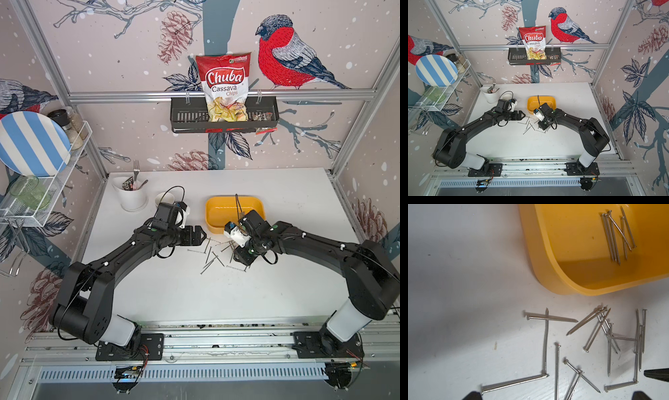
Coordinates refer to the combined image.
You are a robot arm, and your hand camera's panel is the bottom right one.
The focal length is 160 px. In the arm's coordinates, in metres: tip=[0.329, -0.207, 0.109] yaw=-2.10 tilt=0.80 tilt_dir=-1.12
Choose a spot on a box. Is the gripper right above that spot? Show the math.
Box: at (548, 241)
Where the gripper would land: (515, 369)
Gap right in the image ≈ 0.004 m
Gap up in the image ≈ 0.109 m
Image right, in the arm's axes = (cos(yaw), sin(yaw)) = (cos(-2.10), sin(-2.10)) = (-0.505, -0.863)
Image up, in the arm's axes = (-sin(yaw), cos(yaw)) = (0.863, -0.505)
Move = gap right × image right + gap up × image up = 0.004 × (-0.505, -0.863) + 0.109 × (0.863, -0.505) = (0.092, -0.058) m
New position = tip + move = (0.329, -0.207) + (0.092, -0.058) = (0.421, -0.265) m
Distance to move = √(0.092² + (-0.058)²) = 0.109 m
Lined up (within 0.02 m)? 0.109 ≥ 0.02, so no
